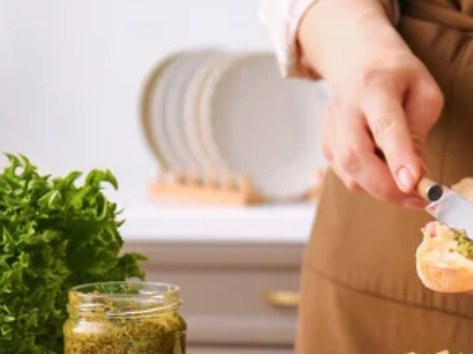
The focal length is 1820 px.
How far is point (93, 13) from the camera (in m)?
2.62
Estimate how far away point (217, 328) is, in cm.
227.8
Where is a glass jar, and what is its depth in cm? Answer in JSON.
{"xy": [125, 353], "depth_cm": 119.1}
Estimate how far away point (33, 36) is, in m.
2.63
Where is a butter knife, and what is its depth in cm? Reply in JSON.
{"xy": [457, 212], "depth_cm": 127.0}
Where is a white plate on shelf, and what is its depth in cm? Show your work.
Pixel: (264, 125)
Opposite edges: (224, 60), (305, 194)
Span in pixels = √((305 - 224)² + (194 - 60)²) = 157 px
Real span ≈ 20.9 cm
Distance = focal length × real span / span in pixels = 1820 × 20.9 / 157 = 242.3 cm
